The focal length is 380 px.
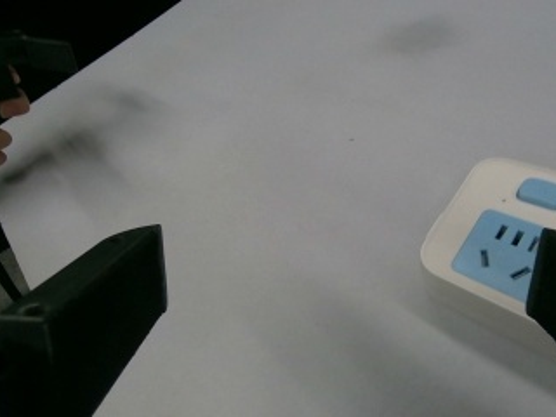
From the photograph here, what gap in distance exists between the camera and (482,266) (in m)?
0.143

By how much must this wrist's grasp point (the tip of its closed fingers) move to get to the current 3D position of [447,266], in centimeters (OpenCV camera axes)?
(5.1, 1.7, 3.7)

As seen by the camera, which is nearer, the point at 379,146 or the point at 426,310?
the point at 426,310

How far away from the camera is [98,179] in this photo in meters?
0.350

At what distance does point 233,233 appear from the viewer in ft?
0.808

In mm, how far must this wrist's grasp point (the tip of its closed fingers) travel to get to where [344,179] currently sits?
131

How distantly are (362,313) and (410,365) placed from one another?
0.107ft

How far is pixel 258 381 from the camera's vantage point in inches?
7.18

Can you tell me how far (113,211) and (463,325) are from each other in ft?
0.871

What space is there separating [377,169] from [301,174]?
0.170 ft

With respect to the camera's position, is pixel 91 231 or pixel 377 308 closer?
pixel 377 308

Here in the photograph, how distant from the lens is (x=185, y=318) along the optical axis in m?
0.222

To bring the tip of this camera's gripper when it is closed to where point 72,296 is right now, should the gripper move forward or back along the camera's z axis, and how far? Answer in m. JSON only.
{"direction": "back", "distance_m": 0.052}

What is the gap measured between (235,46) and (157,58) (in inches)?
4.73

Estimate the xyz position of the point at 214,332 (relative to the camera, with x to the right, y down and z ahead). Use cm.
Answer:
(-3.4, 6.7, 20.8)

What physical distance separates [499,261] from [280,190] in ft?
0.473

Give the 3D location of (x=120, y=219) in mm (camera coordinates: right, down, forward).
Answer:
(-121, 9, 302)

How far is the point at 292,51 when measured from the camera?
35.9 cm

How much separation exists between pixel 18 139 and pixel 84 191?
20.5cm

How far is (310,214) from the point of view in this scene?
0.231 m

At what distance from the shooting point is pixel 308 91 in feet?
1.017

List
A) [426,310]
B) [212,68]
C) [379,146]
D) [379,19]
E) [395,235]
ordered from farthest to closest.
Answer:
[212,68] → [379,19] → [379,146] → [395,235] → [426,310]

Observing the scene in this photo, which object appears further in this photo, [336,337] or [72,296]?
[336,337]

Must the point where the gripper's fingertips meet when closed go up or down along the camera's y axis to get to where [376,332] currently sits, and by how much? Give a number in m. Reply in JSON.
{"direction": "down", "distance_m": 0.052}

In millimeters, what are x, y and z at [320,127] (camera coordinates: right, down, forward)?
(32, -59, 276)

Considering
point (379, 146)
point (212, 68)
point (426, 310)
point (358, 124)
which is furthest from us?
point (212, 68)

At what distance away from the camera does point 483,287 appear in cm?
13.8
